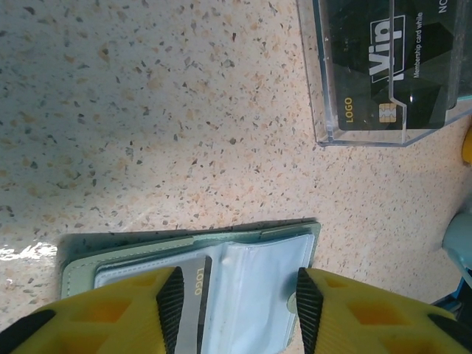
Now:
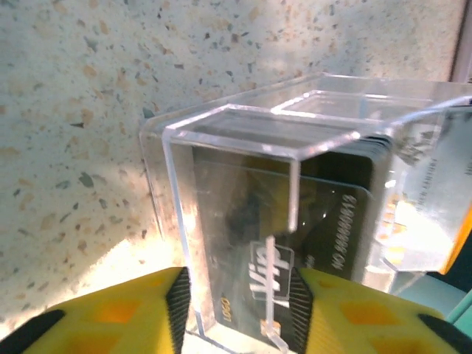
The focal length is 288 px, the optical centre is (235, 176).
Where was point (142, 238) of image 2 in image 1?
[232, 40]
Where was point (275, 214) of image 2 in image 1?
out of view
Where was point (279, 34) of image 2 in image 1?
out of view
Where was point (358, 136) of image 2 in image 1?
out of view
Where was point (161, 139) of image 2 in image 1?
out of view
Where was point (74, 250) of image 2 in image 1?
[188, 26]
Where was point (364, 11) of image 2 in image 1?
out of view
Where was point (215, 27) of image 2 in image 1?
out of view
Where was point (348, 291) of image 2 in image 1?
on the gripper
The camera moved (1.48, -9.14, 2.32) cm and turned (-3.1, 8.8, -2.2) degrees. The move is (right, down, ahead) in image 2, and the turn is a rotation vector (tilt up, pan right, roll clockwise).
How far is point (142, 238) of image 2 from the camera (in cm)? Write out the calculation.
In image 1: (232, 40)
Lens distortion: small
With the camera's turn undone = (232, 40) rotated by (3.1, -8.8, 2.2) degrees = (192, 18)
Shift in y = 18 − 238 = -220 px
Pixels from centre = 18 − 176 = -158 px
Depth = (focal length × move down − pixels from centre × move ahead) / shift = (288 × (-9.14) − (-158) × 2.32) / (-220) = (-2632.32 − (-366.56)) / (-220) = -2265.76 / (-220) = 10.3 cm
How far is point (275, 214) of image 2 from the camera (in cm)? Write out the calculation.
In image 1: out of view, so can't triangulate
Estimated depth ≈ 8.6 cm
